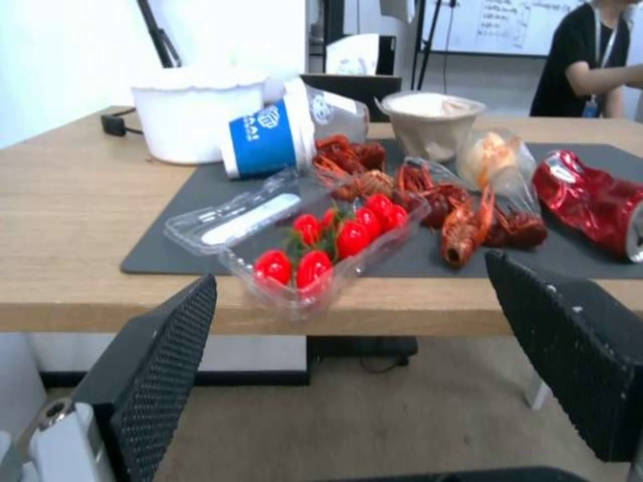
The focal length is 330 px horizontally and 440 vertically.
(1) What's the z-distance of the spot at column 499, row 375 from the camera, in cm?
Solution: 123.7 cm, roughly.
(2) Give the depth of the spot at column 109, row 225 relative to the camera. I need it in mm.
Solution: Roughly 343 mm.
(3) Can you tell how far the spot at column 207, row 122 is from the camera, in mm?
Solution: About 462 mm.
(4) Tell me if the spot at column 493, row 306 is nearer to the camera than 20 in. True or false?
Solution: True
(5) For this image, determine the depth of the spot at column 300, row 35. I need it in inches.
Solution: I'd estimate 29.6 in.
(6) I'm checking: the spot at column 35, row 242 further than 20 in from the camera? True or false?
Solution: False
